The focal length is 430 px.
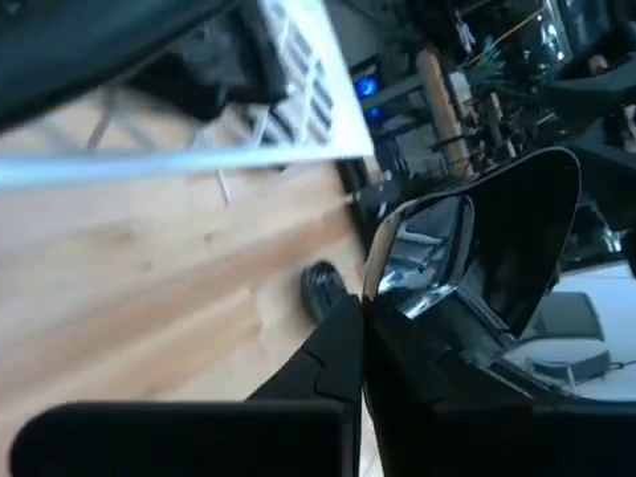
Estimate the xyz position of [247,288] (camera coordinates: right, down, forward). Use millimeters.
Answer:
(-68, 48, 414)

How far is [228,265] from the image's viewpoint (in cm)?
40.2

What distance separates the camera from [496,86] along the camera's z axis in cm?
207.2

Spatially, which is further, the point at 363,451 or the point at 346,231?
the point at 346,231

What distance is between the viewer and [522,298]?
14.7 cm

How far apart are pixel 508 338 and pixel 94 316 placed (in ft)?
0.814

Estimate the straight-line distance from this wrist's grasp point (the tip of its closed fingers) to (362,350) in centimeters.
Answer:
3.3

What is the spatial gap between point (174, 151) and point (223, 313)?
230 mm

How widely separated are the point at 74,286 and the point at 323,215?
363 mm

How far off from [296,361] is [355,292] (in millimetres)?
540

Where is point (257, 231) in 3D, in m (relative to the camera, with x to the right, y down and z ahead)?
(-0.063, -0.008, 0.456)

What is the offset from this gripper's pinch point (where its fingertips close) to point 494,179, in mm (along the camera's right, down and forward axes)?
(44, -39, 25)

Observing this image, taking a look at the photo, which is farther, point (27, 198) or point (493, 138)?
point (493, 138)

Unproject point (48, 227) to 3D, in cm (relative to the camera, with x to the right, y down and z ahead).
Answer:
(-17.0, -0.7, 27.1)

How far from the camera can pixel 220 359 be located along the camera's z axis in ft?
1.179

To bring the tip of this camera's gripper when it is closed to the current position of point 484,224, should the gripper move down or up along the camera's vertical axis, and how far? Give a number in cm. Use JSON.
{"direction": "up", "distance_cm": 2.5}

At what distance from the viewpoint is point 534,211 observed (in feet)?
0.452

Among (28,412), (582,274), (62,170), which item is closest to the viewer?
(62,170)

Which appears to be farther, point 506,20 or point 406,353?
point 506,20

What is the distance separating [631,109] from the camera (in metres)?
0.293

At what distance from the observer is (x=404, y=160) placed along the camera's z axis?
2679 mm

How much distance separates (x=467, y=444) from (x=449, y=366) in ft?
0.071

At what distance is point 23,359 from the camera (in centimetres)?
23.7

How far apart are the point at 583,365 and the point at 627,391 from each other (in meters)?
0.405

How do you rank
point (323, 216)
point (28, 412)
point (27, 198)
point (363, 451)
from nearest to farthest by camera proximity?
point (28, 412), point (27, 198), point (363, 451), point (323, 216)

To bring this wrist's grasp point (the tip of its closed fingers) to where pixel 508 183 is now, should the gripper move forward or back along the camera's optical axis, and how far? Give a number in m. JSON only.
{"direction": "forward", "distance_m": 0.026}

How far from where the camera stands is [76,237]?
11.19 inches
